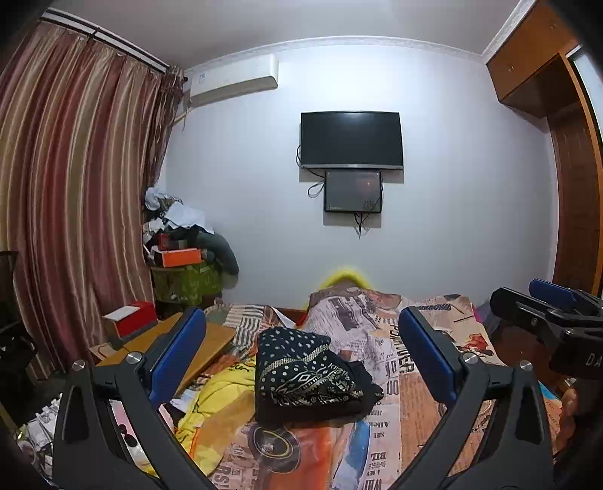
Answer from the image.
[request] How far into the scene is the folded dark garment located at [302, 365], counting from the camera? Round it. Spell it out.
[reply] Forty-four centimetres.
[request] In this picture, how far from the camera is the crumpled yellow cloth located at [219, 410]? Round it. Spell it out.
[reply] Thirty-nine centimetres.
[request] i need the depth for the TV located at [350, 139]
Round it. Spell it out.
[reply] One hundred forty-seven centimetres.
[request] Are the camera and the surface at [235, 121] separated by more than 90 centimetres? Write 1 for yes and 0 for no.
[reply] 1
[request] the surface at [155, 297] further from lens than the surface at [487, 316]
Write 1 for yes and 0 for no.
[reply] 1
